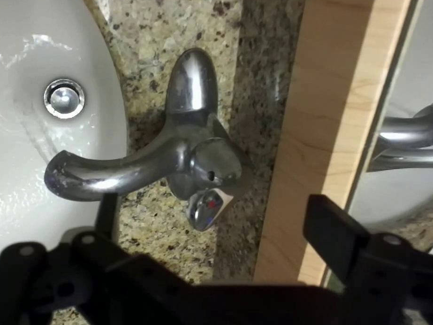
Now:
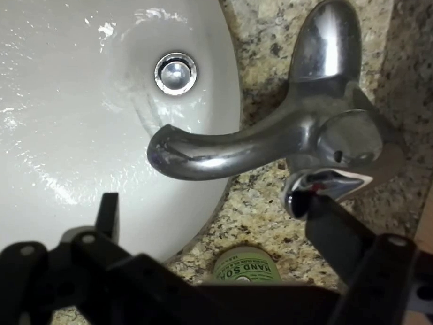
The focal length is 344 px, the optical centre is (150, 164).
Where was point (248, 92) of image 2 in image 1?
[133, 120]
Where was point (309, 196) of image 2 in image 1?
moved
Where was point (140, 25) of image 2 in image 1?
[28, 51]
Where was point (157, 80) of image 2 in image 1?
[46, 104]
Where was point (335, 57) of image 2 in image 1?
[199, 94]
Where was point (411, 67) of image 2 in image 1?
[251, 105]
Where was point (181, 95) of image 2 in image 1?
[70, 118]
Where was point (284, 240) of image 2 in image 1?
[168, 248]
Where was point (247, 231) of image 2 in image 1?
[137, 243]
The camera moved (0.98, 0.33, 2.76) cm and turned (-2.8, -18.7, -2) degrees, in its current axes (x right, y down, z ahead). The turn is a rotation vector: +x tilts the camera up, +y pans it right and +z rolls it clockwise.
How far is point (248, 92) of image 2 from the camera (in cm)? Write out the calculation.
Same point in image 1: (133, 120)
Lens distortion: small
Without the rotation = (133, 120) rotated by (2.8, 18.7, 2) degrees = (250, 102)
Shift in y = 102 - 92 = 10 px
Pixels from centre = 102 - 164 = -62 px
Depth = (focal length × move down - pixels from centre × move ahead) / shift = (344 × 0.33 - (-62) × 2.76) / 10 = (113.52 - (-171.12)) / 10 = 284.64 / 10 = 28.5 cm
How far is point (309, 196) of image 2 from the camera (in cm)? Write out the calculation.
Same point in image 1: it moved, so can't triangulate
Estimated depth ≈ 16.3 cm
